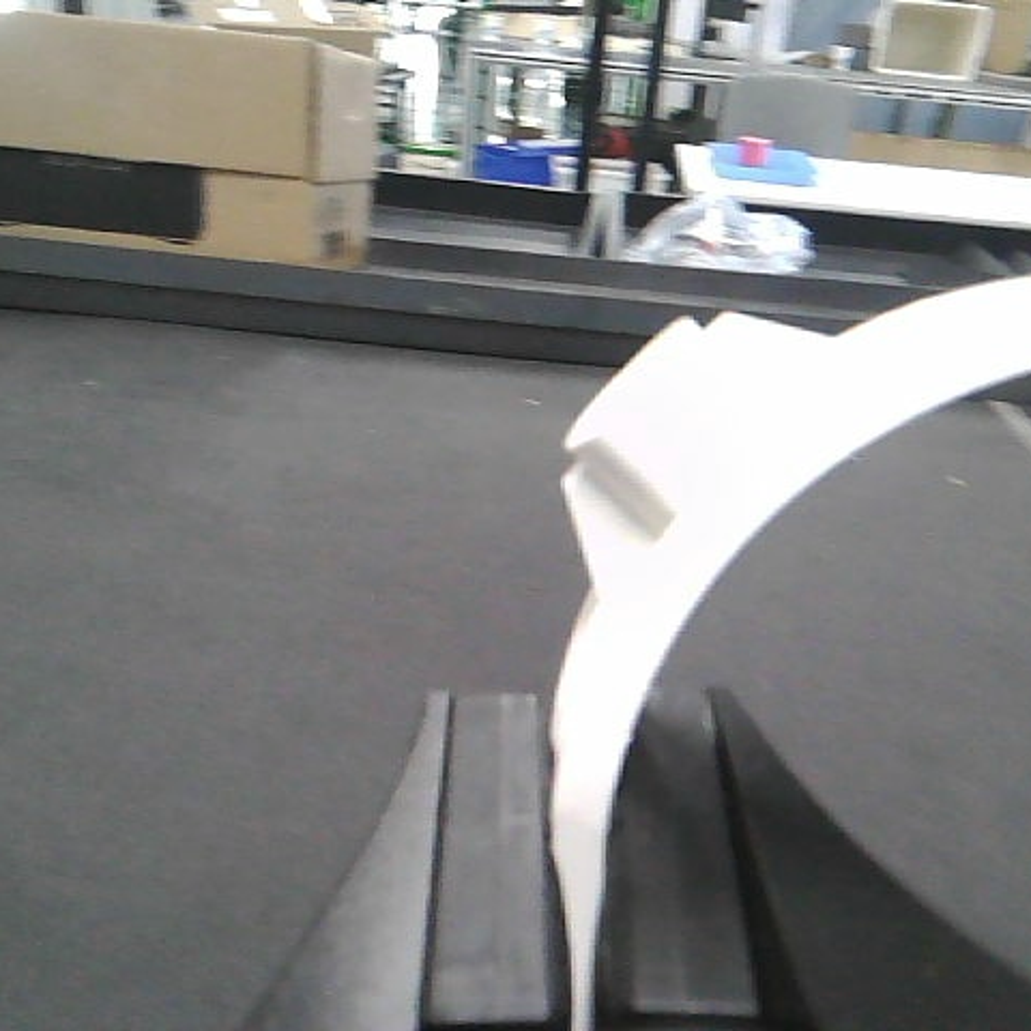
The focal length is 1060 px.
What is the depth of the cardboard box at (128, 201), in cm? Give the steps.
True span ≈ 8.2 cm
Edge pixels: (124, 245), (132, 164)
Span in pixels = sqrt((132 - 124)^2 + (245 - 164)^2) = 81 px
Depth = focal length * true span / span in pixels = 1060 * 8.2 / 81 = 107.3 cm
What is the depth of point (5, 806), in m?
0.524
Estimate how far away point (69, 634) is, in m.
0.648
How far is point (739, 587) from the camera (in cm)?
75.4
